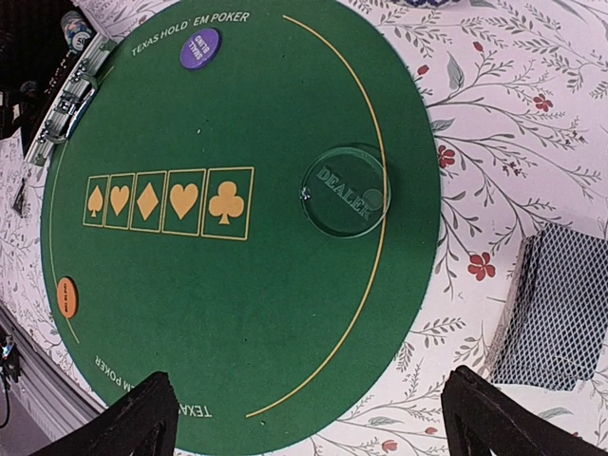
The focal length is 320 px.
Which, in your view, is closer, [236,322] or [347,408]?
[347,408]

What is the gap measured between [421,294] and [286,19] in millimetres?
249

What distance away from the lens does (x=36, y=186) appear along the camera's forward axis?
1.222ft

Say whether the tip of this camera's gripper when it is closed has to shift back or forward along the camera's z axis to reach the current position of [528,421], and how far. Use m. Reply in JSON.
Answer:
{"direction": "back", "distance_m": 0.039}

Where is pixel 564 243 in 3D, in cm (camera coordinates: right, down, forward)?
(15.1, 1.0, 14.7)

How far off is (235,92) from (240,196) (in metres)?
0.091

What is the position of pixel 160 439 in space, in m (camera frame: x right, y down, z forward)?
(-0.046, 0.068, 0.080)

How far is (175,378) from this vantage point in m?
0.251

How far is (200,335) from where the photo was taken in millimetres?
244

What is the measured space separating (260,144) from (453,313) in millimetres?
182

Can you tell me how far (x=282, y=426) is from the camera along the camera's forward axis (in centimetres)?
21.6

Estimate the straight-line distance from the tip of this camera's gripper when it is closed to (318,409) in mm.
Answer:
141

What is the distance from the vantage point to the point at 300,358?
0.709 feet

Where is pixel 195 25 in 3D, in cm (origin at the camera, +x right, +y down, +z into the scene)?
(-11.6, -21.2, 28.2)

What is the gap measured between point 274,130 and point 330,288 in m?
0.123

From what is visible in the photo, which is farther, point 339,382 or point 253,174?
point 253,174

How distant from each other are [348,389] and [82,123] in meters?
0.421

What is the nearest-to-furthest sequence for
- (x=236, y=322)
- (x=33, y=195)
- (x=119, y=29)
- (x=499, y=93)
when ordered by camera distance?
(x=499, y=93)
(x=236, y=322)
(x=119, y=29)
(x=33, y=195)

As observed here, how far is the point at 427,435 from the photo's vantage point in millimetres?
183

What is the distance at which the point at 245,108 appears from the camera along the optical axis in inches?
9.79

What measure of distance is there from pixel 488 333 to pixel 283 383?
0.484 ft

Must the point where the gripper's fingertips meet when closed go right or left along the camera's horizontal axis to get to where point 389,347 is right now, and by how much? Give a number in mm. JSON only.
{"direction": "right", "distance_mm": 53}

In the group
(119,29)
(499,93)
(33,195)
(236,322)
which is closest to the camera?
(499,93)

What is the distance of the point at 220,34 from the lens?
0.268 meters

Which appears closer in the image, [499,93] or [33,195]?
[499,93]

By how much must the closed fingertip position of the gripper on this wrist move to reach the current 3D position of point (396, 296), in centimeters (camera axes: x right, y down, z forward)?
(5.7, -0.7, 10.6)

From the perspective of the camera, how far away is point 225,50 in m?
0.263
